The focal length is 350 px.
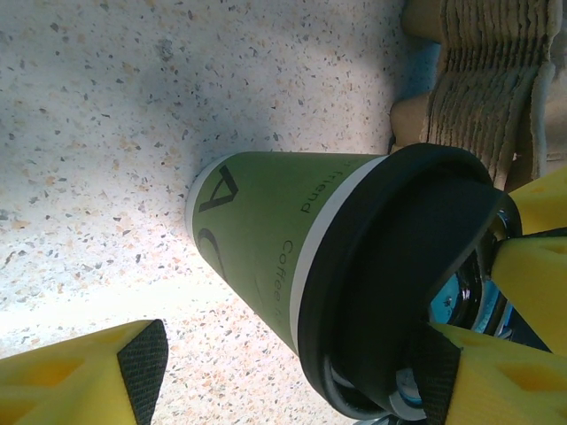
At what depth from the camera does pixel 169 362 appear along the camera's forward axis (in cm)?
18.6

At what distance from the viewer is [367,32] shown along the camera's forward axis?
8.77 inches

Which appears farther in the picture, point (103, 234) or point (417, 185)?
point (103, 234)

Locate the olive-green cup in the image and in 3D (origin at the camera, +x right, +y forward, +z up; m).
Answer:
(258,240), at (-0.008, 0.107, -0.009)

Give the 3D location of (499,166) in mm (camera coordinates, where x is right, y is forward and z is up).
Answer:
(117, 185, 25)

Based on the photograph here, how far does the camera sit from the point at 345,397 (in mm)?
93

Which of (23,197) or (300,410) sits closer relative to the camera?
(23,197)

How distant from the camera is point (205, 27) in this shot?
0.156 m

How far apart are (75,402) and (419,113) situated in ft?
0.753

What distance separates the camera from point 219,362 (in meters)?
0.208

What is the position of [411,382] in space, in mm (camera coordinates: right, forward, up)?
(34, 89, -45)

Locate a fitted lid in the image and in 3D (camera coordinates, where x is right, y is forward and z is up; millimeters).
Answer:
(390, 266), at (24, 79, -13)

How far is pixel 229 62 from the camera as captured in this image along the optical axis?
0.168 metres

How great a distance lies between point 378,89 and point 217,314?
0.609 ft

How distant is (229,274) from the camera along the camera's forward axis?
0.430 ft

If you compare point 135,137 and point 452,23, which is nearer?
point 135,137

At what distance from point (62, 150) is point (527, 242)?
0.165 meters

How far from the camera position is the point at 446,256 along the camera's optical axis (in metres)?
0.075

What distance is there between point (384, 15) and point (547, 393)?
0.779ft
